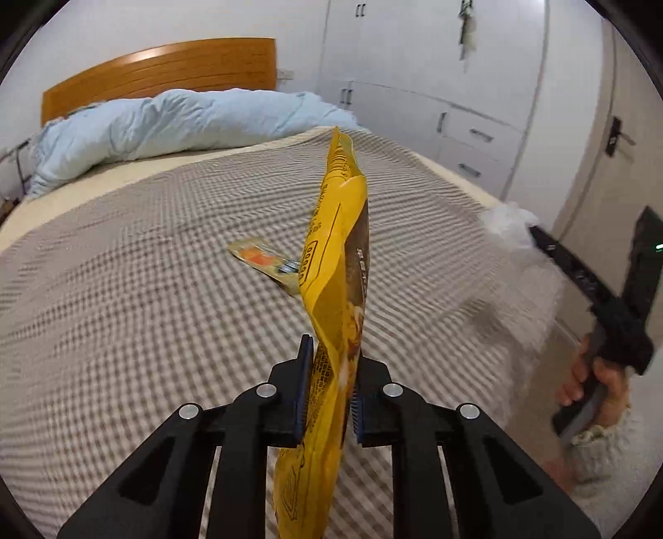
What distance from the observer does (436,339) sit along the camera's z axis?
257mm

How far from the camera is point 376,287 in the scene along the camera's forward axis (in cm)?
31.2

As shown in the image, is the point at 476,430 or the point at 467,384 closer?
the point at 476,430

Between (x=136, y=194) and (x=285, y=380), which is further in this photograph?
(x=136, y=194)

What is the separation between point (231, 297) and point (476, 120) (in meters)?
1.36

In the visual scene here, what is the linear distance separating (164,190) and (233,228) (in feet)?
0.87

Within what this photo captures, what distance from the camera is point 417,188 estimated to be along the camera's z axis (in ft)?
1.90

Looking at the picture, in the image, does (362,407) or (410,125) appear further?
(410,125)

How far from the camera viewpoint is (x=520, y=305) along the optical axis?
0.32m

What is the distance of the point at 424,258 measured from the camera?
14.83 inches

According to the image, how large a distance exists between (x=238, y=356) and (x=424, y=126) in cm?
151.2

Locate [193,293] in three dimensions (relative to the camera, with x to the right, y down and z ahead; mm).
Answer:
(-155, 17, 266)

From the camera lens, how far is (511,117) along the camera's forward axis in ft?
2.57

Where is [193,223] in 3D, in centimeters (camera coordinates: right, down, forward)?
(-22.1, -9.0, 37.0)

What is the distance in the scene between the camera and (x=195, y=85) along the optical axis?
45.93 inches

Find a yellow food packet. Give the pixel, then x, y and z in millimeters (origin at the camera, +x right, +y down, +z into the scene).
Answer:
[338,265], at (4, -4, 90)

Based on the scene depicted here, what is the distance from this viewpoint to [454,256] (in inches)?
15.55

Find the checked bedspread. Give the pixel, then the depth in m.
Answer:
[145, 299], 0.249 m

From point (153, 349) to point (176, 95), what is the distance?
31.27 inches
